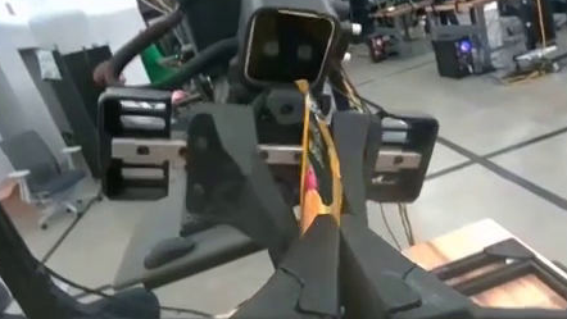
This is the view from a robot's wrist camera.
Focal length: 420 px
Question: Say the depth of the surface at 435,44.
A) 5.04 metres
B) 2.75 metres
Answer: A)

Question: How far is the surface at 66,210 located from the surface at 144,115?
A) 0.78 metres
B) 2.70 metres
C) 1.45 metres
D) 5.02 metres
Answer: D)

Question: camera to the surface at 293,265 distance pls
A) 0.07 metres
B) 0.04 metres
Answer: A)

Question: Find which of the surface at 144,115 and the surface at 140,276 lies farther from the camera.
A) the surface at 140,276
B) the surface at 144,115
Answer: A)

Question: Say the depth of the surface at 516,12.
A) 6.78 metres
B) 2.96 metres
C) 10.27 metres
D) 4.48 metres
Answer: D)

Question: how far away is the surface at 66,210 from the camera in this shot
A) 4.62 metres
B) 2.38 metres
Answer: A)

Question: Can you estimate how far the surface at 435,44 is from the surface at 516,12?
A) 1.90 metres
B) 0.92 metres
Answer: B)

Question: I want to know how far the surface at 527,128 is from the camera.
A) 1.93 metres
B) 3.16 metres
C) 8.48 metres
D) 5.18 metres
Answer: B)

